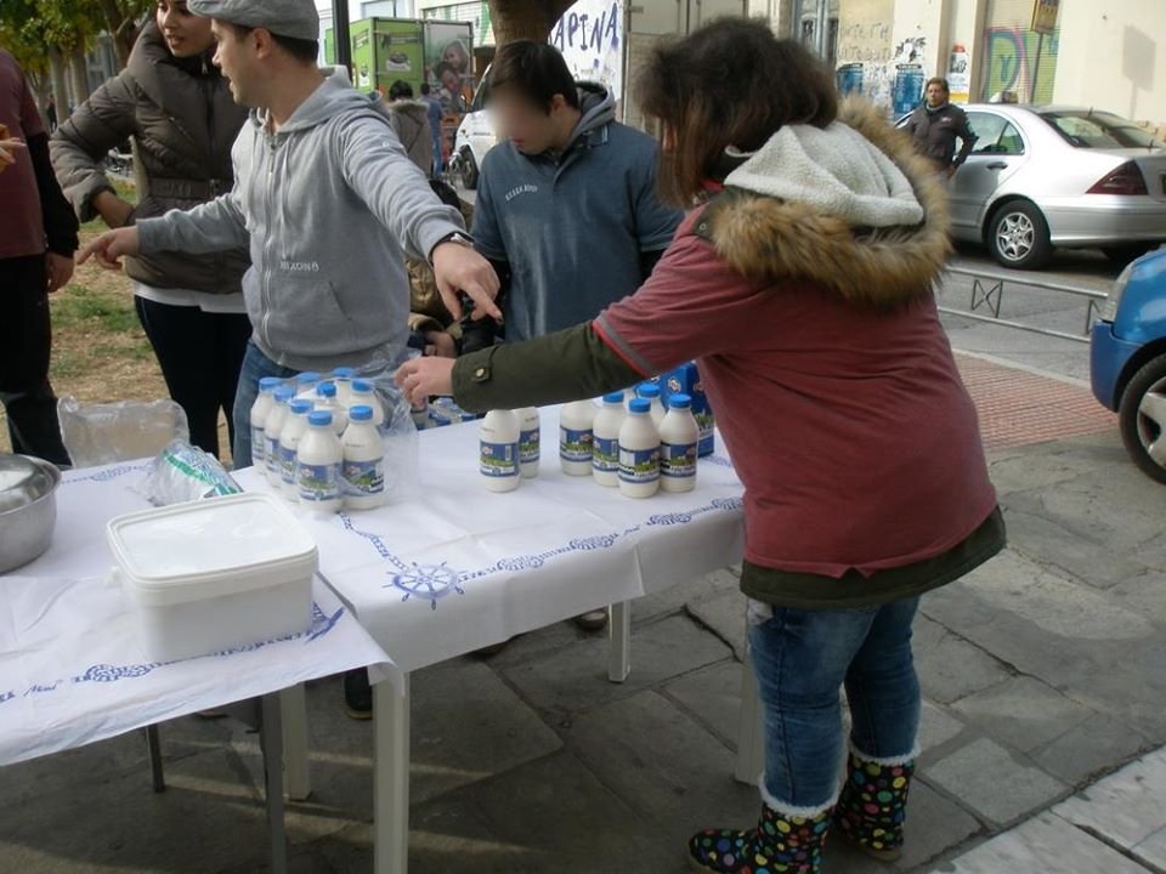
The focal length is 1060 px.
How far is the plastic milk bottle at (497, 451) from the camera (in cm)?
231.6
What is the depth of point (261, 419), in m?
2.365
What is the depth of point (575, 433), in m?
2.441
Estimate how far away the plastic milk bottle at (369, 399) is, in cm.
226.0
